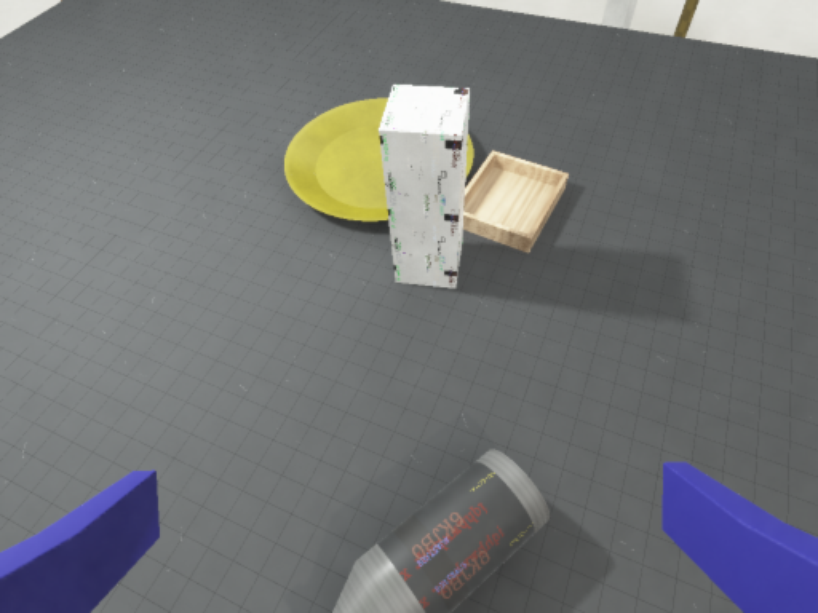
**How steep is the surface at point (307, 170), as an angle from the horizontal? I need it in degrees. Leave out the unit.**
25

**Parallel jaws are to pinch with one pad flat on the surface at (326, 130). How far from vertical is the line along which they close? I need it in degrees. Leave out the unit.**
26

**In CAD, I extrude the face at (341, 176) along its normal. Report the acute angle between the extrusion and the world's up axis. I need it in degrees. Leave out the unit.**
0

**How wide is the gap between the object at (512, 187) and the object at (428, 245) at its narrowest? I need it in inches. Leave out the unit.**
0.9

